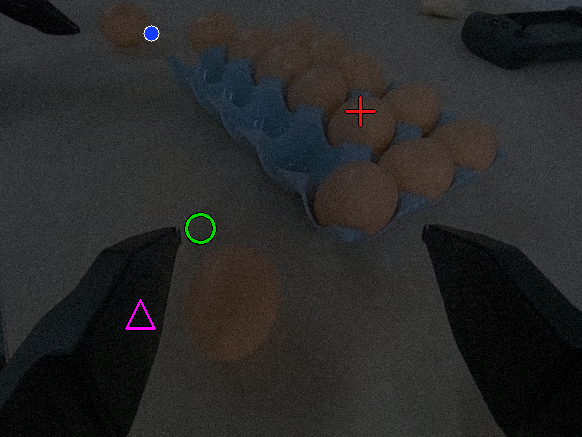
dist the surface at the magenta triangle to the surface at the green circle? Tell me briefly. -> Close to 0.132 meters.
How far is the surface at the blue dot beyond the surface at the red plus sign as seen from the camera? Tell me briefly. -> 0.187 meters.
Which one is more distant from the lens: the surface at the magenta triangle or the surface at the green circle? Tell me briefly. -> The surface at the green circle is further.
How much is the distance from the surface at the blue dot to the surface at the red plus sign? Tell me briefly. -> The distance is about 0.310 meters.
